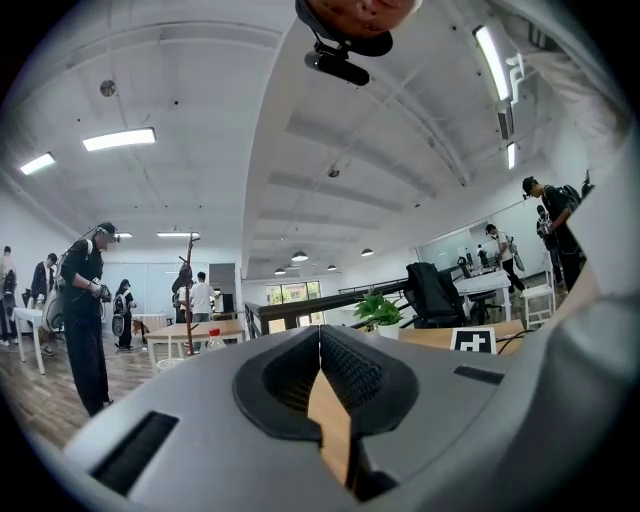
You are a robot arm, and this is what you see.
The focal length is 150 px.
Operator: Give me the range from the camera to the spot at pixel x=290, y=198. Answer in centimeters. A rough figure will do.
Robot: Its depth is about 401 cm.
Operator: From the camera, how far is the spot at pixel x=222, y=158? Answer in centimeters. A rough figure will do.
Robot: Depth: 237 cm.
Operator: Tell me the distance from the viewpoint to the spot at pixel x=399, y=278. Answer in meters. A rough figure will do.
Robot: Depth: 6.22 m.
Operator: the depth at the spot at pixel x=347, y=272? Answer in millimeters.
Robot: I'd estimate 8087 mm.
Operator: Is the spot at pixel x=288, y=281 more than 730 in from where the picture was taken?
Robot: No.
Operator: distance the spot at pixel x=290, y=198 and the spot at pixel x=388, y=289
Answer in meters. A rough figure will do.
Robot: I'd say 3.62 m.
